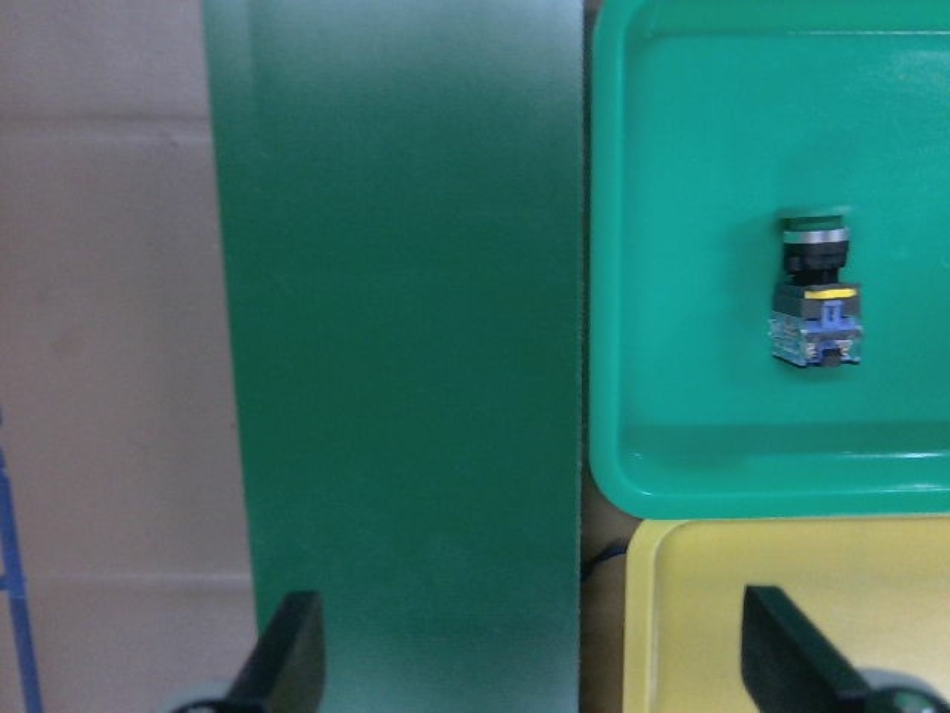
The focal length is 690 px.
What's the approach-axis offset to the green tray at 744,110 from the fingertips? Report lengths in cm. Approx. 19.8 centimetres.
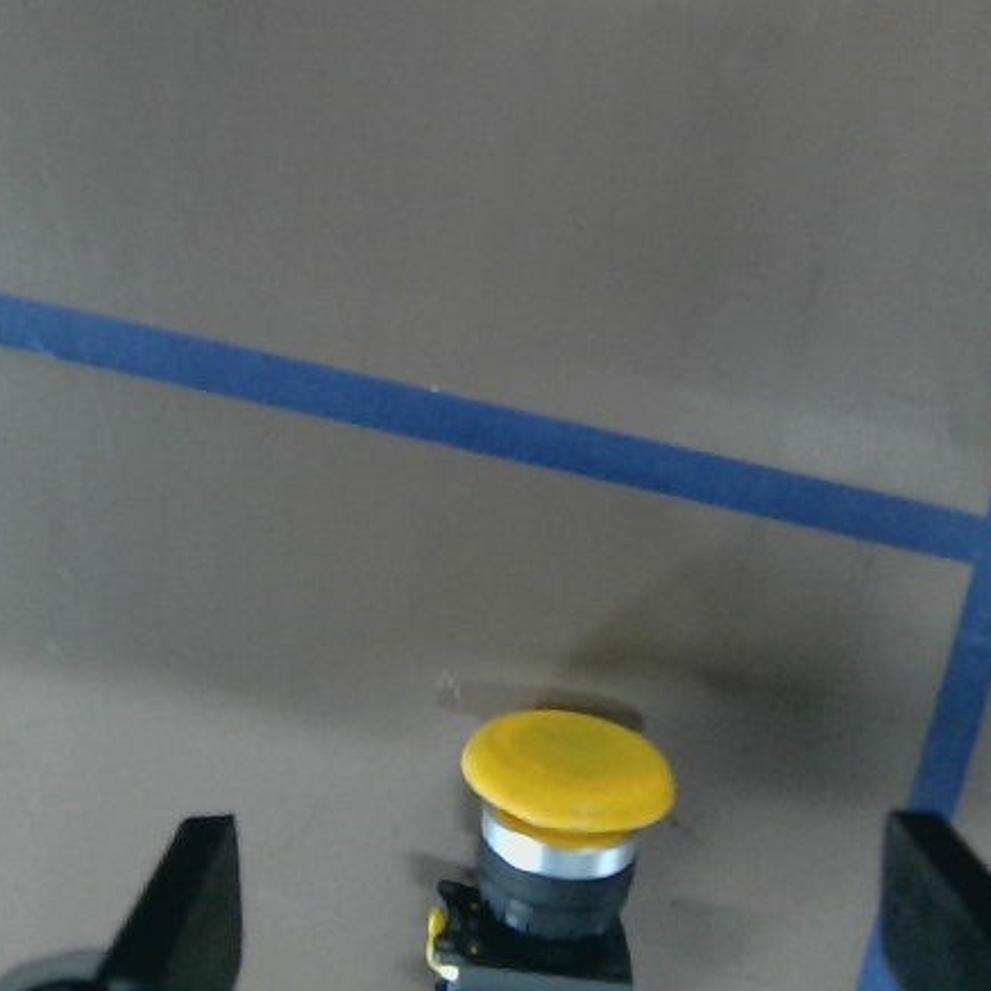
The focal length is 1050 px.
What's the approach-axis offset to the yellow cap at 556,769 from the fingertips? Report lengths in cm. Approx. 2.2 centimetres.
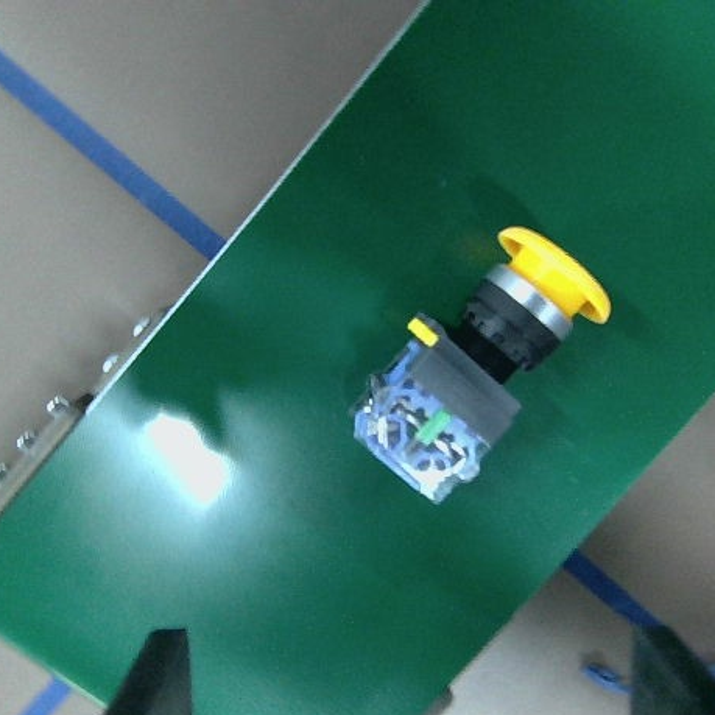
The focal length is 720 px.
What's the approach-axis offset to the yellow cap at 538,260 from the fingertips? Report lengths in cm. Approx. 5.5 centimetres.
